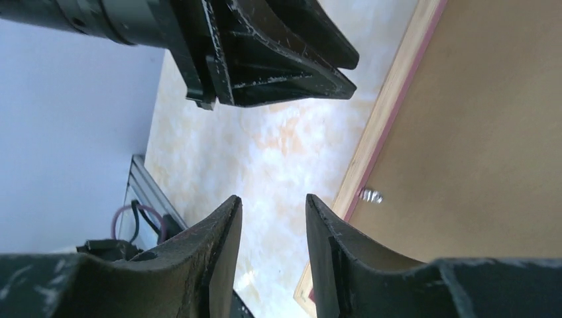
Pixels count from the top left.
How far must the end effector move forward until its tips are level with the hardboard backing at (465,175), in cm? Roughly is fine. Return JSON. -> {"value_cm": 3}
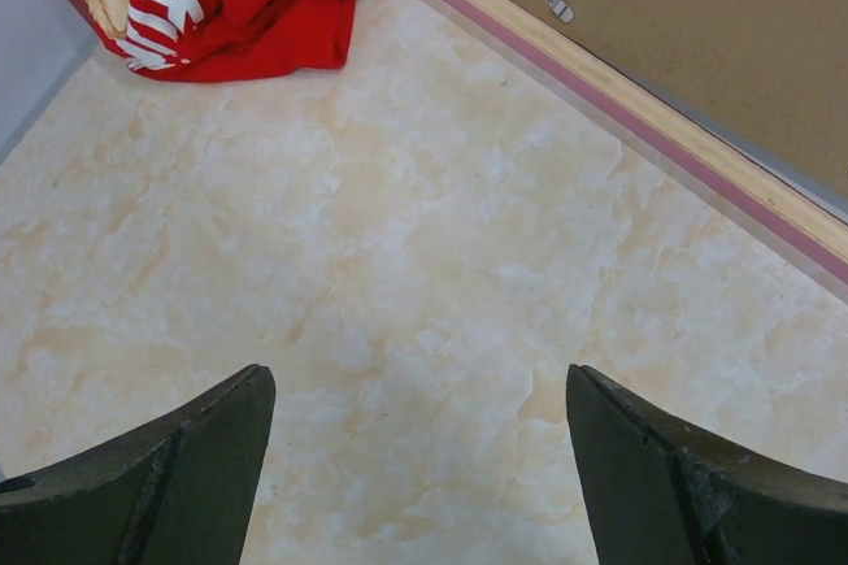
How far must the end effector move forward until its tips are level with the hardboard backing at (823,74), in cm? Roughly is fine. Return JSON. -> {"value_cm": 22}
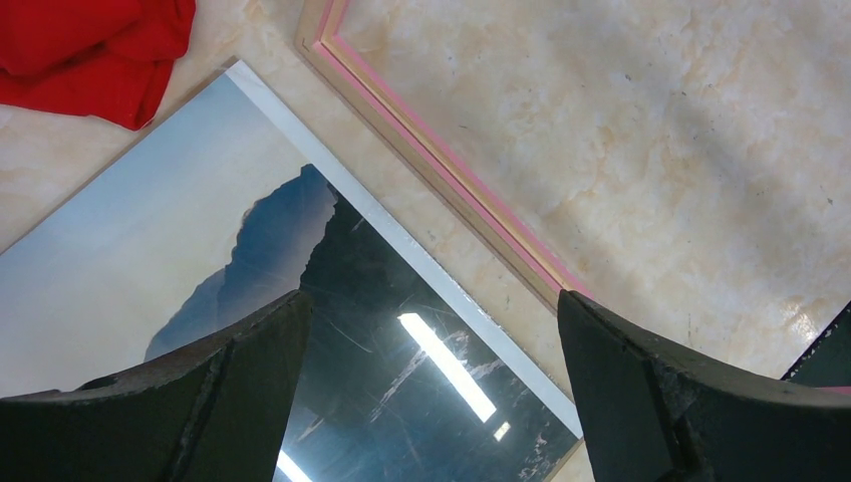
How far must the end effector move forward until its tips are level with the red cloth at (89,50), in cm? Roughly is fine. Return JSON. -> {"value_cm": 18}
